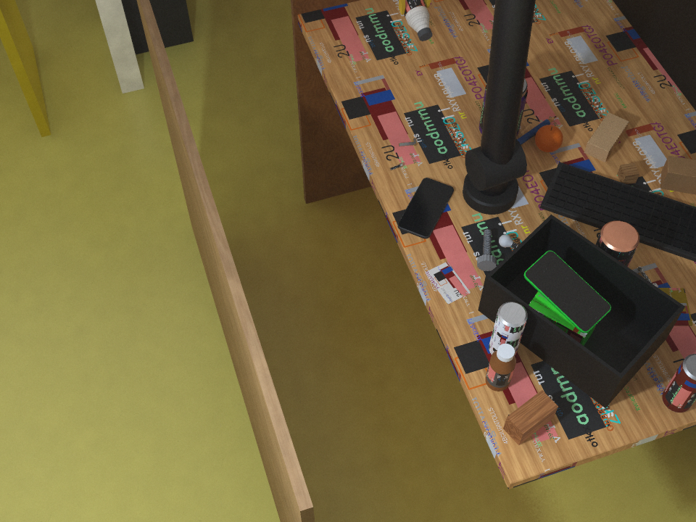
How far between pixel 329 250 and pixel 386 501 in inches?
31.57

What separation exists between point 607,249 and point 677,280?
19.0 centimetres

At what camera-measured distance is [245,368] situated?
1821 mm

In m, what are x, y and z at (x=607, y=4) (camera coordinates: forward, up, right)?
(2.279, 0.640, 0.649)

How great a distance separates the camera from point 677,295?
179.8 cm

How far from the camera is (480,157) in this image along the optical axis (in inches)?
71.34

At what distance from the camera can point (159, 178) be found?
2950mm

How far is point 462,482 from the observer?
7.797ft

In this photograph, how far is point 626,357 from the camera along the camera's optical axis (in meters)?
1.72

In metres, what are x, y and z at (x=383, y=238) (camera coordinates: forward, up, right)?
(2.815, 0.070, 0.111)

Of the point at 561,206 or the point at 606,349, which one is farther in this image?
the point at 561,206

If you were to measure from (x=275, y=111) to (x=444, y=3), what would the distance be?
0.97 m

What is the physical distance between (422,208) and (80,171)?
58.40 inches

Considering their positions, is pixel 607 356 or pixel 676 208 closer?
pixel 607 356

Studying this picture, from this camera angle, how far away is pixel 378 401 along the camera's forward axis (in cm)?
250.7

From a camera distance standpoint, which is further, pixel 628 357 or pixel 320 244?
pixel 320 244

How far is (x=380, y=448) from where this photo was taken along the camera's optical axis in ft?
7.97
